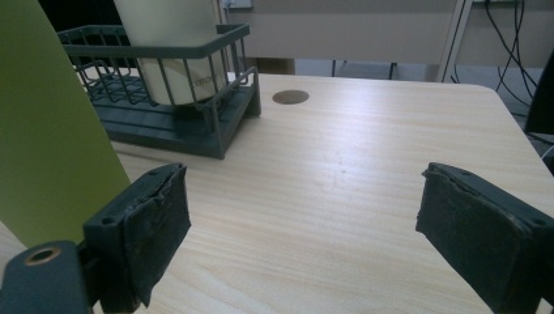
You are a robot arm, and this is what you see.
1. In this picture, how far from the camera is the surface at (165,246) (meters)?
0.080 m
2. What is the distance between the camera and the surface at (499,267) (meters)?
0.066 m
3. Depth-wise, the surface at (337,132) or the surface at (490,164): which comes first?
the surface at (490,164)
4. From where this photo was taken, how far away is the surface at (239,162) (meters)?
0.268 m
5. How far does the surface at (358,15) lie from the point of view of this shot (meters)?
1.385 m
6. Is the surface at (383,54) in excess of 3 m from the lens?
no
